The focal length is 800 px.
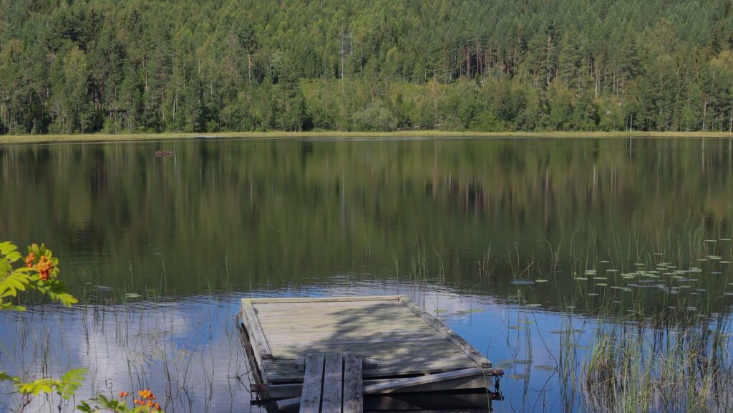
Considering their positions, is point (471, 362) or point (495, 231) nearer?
point (471, 362)

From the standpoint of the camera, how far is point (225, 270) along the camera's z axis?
728 inches

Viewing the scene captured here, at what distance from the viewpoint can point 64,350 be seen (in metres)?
12.0

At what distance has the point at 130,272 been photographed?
17969mm

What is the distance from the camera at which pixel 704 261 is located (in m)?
18.6

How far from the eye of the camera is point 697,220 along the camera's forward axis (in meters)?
25.8

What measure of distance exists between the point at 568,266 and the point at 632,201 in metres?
14.4

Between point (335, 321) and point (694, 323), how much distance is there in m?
5.92

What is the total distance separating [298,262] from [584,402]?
34.7 feet

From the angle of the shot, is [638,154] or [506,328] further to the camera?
[638,154]

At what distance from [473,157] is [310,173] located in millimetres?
18927

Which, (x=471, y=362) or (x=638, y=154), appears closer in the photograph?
(x=471, y=362)

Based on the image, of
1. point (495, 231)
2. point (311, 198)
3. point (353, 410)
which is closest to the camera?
point (353, 410)

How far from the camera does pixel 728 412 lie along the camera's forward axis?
29.5ft

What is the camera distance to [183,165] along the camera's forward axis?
171 feet

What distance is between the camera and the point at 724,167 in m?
48.1

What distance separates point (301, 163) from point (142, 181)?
14430 millimetres

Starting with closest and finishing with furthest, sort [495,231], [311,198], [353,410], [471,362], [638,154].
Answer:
[353,410], [471,362], [495,231], [311,198], [638,154]

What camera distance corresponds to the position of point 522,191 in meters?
35.4

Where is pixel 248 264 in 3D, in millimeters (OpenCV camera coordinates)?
(-2815, 1395, 19109)

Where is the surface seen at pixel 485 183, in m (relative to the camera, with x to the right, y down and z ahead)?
(5.76, -1.12, 38.62)

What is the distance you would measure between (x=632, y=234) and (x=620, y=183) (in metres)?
16.2

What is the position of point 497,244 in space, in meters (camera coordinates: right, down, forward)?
(3.52, 1.03, 21.55)
